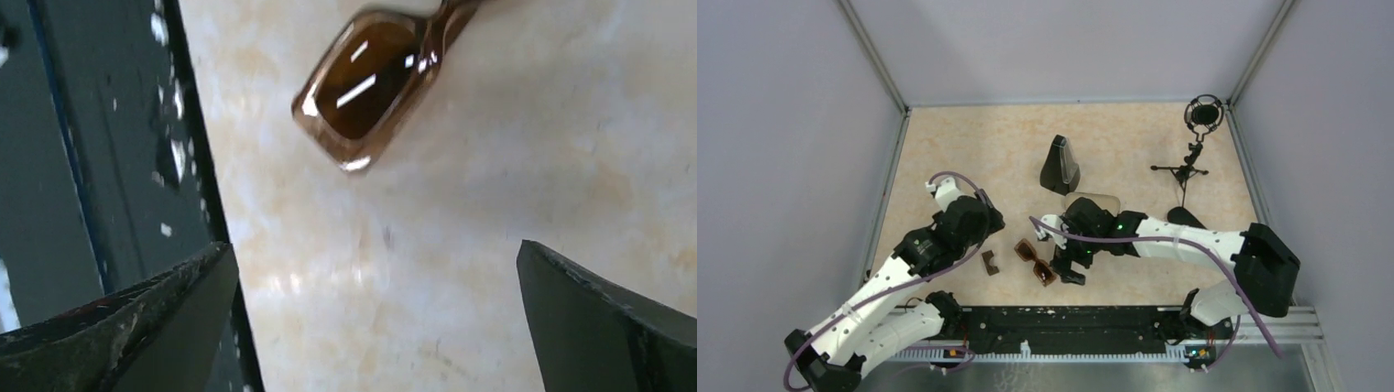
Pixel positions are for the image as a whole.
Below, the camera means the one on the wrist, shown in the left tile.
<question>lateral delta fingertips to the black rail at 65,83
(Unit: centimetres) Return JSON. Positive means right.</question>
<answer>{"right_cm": -15.0}</answer>
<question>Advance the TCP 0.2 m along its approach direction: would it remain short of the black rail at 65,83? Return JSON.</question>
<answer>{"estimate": false}</answer>
